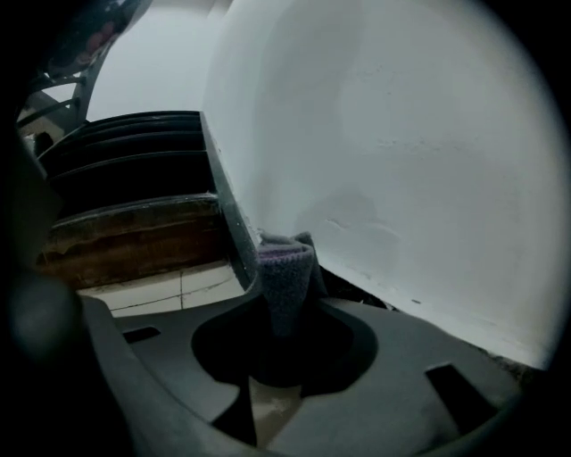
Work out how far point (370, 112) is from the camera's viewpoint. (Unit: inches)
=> 3.0
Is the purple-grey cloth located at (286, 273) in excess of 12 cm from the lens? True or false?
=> false
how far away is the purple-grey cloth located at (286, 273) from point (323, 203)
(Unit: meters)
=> 0.076
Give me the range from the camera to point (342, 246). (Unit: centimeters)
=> 11.4
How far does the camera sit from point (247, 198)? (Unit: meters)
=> 0.244
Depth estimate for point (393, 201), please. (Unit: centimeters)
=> 7.8
